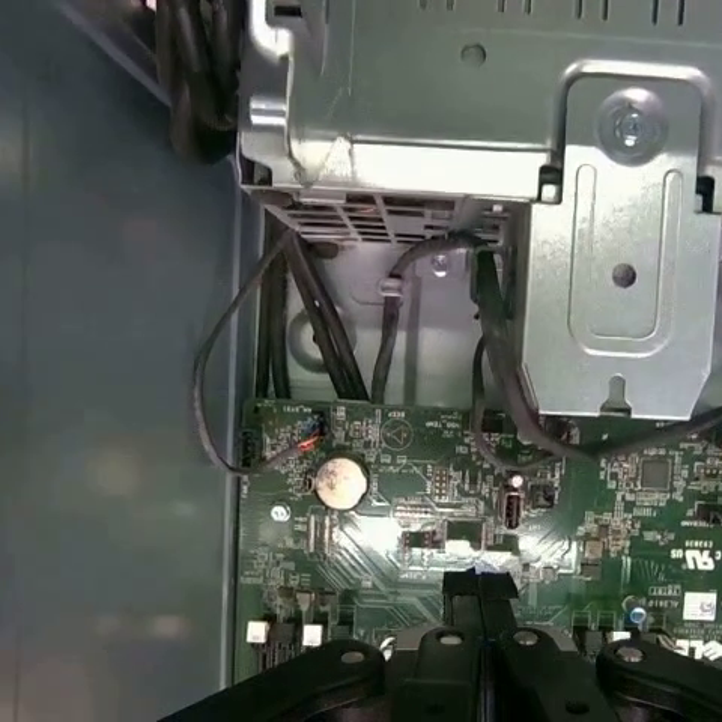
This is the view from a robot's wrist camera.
Suppose the left side of the image were blacked out. Would the grey drive bracket be hidden?
No
When the grey drive bracket is dragged toward the photo's centre, which side of it leads, right or left?
Left
